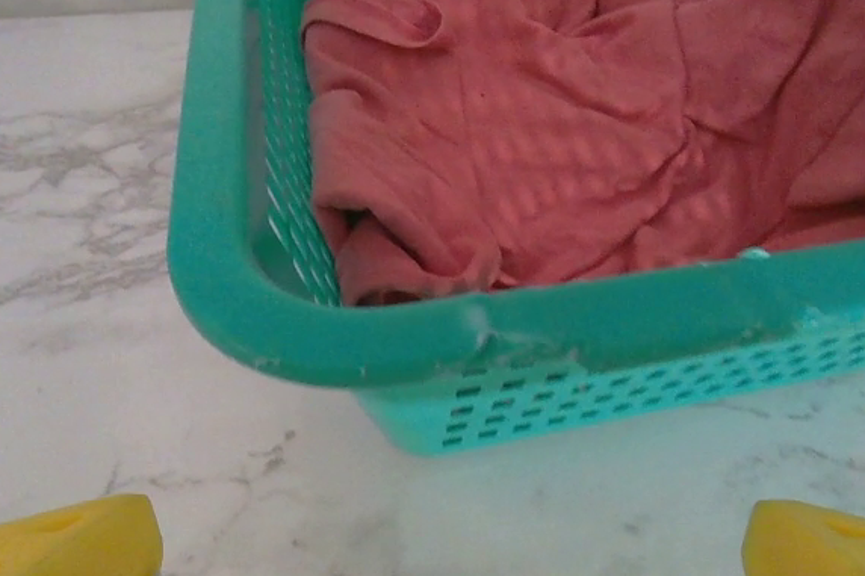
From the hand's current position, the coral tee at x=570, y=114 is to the right.
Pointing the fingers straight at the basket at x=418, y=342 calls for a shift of one centimetre to the left and three centimetres up.
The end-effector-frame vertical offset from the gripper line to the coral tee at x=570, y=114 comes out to four centimetres up.
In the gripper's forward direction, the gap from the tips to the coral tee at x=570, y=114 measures twenty-one centimetres.
